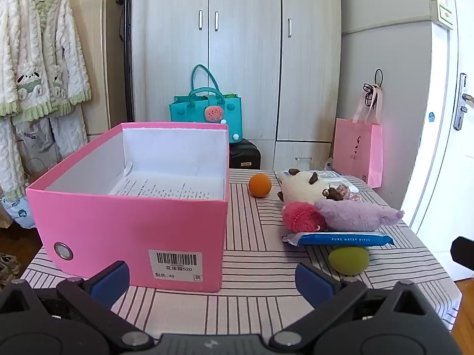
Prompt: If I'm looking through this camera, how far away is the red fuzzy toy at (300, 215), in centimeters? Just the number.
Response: 29

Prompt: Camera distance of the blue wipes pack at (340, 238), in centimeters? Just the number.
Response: 26

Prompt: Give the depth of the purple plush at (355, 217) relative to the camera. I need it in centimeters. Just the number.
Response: 26

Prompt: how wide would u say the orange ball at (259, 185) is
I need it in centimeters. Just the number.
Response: 4

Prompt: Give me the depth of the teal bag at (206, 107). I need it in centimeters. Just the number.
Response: 100

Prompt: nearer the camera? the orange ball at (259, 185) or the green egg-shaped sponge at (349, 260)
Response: green egg-shaped sponge

